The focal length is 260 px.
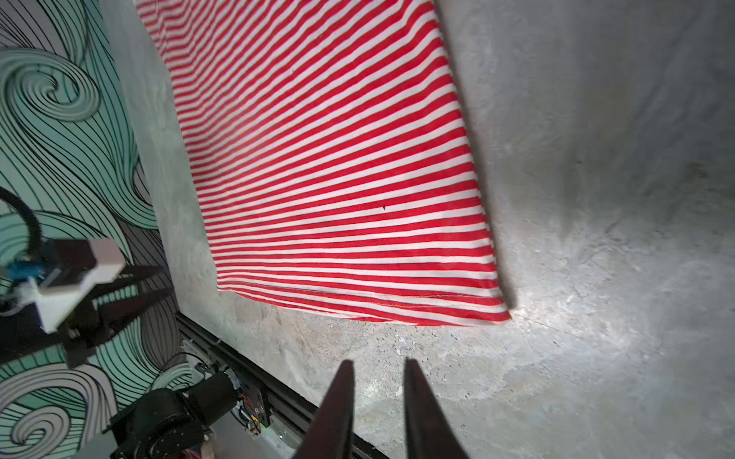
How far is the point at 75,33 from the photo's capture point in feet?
1.647

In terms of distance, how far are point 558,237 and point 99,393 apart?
0.851 m

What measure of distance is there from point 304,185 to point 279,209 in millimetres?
52

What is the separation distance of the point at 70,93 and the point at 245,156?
0.526 meters

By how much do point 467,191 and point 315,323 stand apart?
0.214m

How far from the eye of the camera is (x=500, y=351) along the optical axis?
16.5 centimetres

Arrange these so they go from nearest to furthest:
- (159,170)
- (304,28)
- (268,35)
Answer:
(304,28)
(268,35)
(159,170)

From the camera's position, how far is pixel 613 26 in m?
0.106

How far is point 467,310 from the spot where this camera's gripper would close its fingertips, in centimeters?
8.7

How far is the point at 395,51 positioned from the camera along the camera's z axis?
0.530 feet

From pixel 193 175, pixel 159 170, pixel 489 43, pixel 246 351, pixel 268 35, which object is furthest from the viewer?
pixel 159 170

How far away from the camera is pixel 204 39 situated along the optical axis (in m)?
0.280

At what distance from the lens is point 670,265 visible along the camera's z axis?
11.1 cm

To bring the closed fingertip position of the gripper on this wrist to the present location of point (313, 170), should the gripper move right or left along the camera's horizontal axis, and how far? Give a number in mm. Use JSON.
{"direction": "left", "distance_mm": 55}

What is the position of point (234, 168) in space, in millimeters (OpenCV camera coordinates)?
(-169, -64, 305)

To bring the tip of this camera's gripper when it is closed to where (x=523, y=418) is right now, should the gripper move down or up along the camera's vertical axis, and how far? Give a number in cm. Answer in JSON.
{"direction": "down", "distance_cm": 6.5}

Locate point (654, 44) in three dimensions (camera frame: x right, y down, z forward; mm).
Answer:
(108, -66, 100)

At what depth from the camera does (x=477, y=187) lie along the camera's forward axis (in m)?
0.150

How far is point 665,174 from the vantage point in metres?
0.106

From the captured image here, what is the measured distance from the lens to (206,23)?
0.271m

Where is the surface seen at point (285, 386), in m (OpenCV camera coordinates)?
(-0.129, 0.212, 0.363)

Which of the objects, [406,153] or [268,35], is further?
[268,35]

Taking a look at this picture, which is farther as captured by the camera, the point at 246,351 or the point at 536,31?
the point at 246,351

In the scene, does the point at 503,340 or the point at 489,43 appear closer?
the point at 489,43

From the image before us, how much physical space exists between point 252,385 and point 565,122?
490 mm

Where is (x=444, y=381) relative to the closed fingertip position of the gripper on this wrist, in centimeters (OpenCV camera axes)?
(5.2, 6.0, 10.2)

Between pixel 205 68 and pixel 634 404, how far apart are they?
1.447 ft
